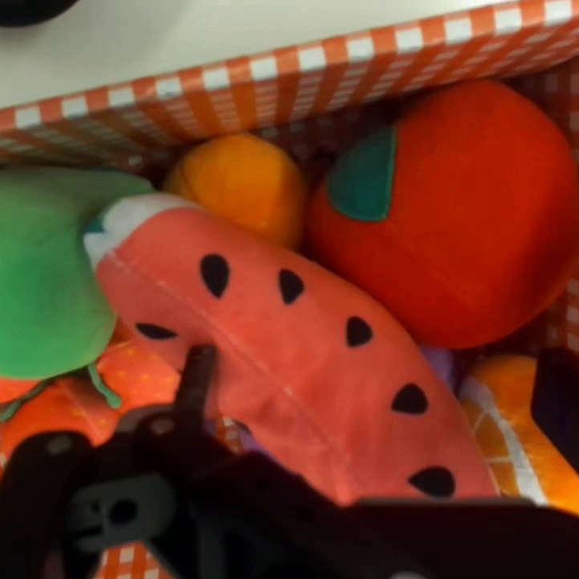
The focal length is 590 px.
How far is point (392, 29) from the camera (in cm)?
12.2
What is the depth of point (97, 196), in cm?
16.5
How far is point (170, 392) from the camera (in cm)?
21.2
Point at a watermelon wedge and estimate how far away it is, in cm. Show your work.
Pixel: (297, 351)
Opposite edges: (248, 432), (348, 282)
Span in pixels = √((348 − 248)² + (432 − 282)²) = 180 px
Actual span ≈ 4.8 cm
Distance = focal length × actual span ÷ span in pixels = 590 × 4.8 ÷ 180 = 15.7 cm
